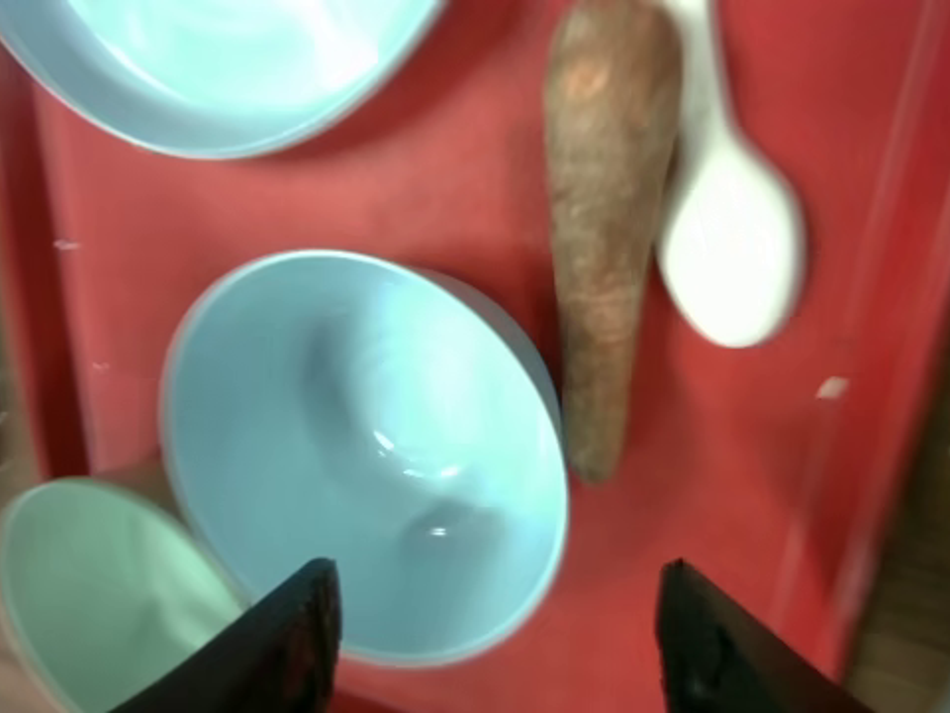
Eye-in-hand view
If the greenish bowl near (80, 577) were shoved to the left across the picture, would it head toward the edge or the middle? the edge
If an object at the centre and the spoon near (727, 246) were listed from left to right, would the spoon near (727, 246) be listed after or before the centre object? after
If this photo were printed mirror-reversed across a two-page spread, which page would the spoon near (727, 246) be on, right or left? left
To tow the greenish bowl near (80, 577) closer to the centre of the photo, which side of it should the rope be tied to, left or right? right
